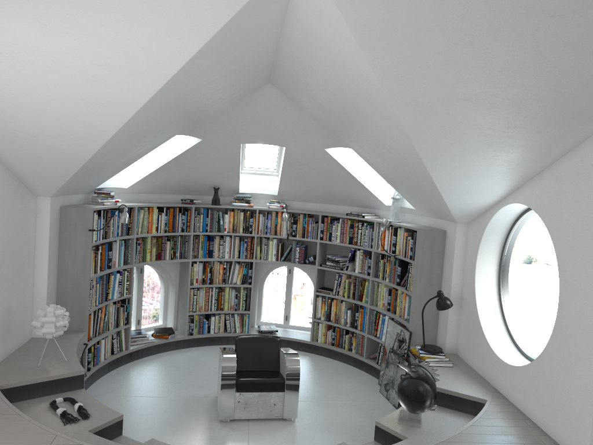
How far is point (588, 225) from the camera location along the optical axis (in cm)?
371

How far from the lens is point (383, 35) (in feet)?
9.02

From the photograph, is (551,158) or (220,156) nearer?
(551,158)

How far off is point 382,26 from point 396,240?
4.16 meters

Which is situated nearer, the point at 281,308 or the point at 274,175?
the point at 274,175

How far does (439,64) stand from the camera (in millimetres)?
2975

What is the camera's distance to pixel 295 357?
546 cm

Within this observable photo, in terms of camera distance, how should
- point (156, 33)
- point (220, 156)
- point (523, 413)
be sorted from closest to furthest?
point (156, 33) < point (523, 413) < point (220, 156)

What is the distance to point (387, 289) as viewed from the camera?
22.1 ft

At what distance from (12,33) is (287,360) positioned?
3.93 metres

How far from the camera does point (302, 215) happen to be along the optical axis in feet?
24.5

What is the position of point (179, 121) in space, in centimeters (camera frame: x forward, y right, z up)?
(498, -113, 83)

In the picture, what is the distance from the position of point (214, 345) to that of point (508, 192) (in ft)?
15.4

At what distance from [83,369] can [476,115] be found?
12.9 ft

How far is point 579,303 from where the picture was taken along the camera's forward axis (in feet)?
12.3

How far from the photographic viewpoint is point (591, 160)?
3.72m

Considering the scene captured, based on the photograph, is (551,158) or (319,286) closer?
(551,158)

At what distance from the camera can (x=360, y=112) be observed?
412cm

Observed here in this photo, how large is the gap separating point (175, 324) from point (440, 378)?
408 centimetres

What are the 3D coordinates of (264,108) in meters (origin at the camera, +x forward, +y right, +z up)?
(5.98, -0.37, 1.15)

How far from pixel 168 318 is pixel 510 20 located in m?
6.37

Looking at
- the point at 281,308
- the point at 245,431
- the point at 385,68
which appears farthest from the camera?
the point at 281,308

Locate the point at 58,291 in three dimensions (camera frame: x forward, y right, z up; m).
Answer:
(5.61, -2.60, -0.92)
